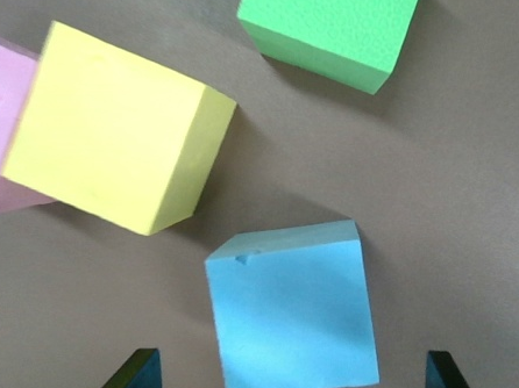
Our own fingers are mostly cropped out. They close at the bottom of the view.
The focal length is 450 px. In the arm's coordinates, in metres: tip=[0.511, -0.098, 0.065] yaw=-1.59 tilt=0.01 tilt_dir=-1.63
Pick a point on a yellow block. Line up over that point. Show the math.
Yellow block: pixel (108, 144)
Where the gripper would land: (294, 363)
Error right in the picture ≈ -0.068 m
Error up in the picture ≈ 0.086 m
Picture right, in the arm's axes = (cos(yaw), sin(yaw)) = (cos(-1.59), sin(-1.59)) = (-0.019, -1.000)
Picture up, in the arm's axes = (-sin(yaw), cos(yaw)) = (1.000, -0.019)
Move = error right * picture right + error up * picture up = -0.068 * (-0.019, -1.000) + 0.086 * (1.000, -0.019) = (0.087, 0.066) m
Goal = tip + move = (0.511, -0.098) + (0.087, 0.066) = (0.598, -0.032) m
Length of the move = sqrt(0.087^2 + 0.066^2) = 0.109 m
Lined up to begin with (within 0.02 m)? 0.109 >= 0.02, so no
